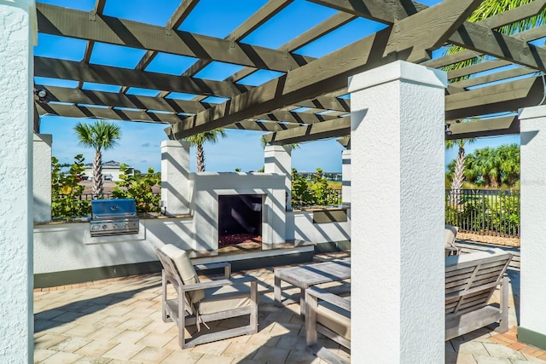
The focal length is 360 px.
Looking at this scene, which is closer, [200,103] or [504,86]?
[504,86]

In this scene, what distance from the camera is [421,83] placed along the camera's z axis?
101 inches

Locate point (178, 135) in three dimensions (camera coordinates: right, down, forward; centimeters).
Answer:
(-222, -109, 848)

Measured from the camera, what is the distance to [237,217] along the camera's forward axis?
912 cm

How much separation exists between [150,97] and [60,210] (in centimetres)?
307

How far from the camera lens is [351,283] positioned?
290 centimetres

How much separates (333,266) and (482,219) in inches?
375

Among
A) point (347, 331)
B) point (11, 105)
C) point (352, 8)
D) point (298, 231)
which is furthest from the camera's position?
point (298, 231)

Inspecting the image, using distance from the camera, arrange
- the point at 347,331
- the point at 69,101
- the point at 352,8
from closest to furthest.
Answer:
the point at 352,8 → the point at 347,331 → the point at 69,101

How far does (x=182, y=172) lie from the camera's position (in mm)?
8062

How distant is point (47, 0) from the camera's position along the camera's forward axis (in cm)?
338

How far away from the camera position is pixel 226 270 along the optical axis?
17.0ft

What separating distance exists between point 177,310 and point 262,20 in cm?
341

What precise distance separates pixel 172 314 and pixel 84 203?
4.49 metres

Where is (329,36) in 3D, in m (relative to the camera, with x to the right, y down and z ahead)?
(0.67, -1.72, 4.23)

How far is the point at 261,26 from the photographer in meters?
3.92

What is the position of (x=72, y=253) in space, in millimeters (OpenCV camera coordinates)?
(-3652, 1308, 6570)

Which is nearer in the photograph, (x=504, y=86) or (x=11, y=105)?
(x=11, y=105)

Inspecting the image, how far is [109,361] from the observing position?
377 centimetres

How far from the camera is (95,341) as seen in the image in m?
4.24

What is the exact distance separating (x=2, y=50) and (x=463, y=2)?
276 cm

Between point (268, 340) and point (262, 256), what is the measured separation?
11.4 feet
